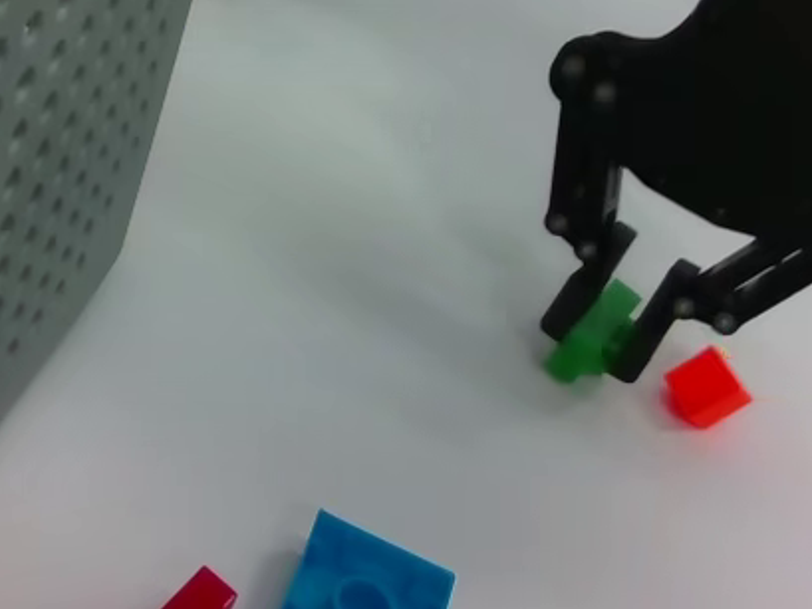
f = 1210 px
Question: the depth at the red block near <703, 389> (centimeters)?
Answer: 32.3 centimeters

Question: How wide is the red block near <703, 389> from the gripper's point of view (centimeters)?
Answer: 1.8 centimeters

